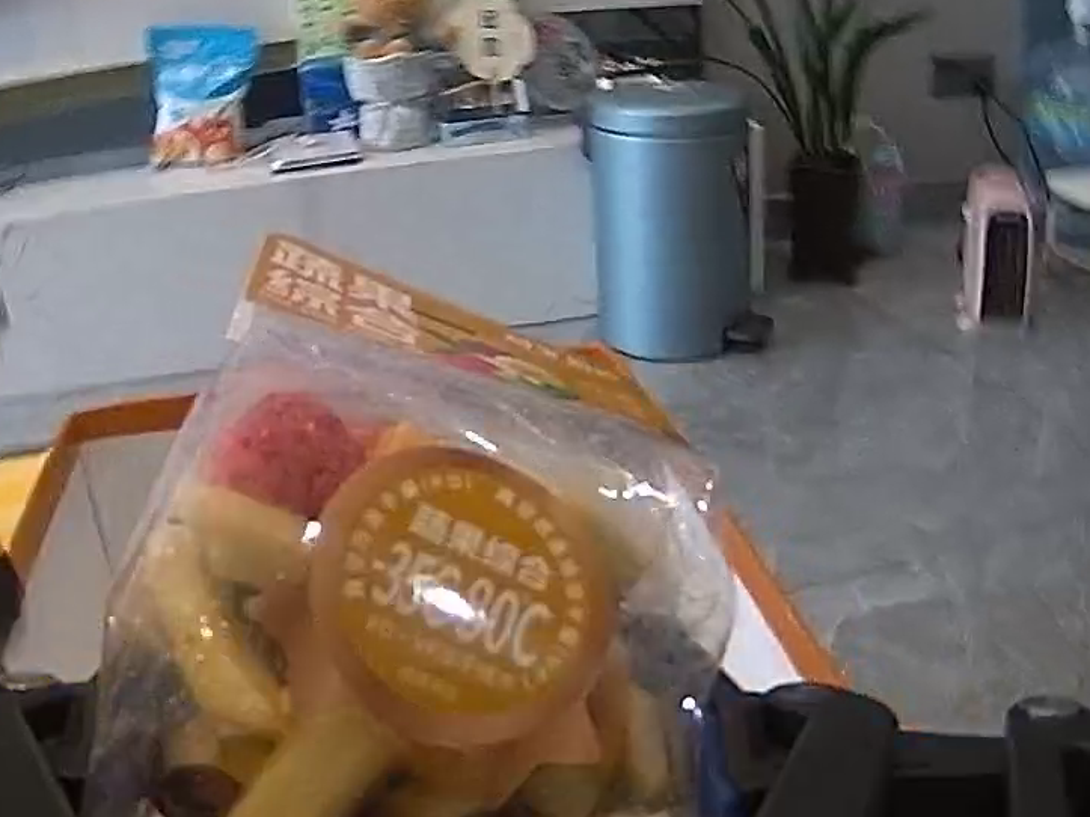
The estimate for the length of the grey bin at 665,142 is 42.3cm.
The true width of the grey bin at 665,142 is 23.6cm.
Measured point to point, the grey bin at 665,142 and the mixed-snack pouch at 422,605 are 157.7cm apart.
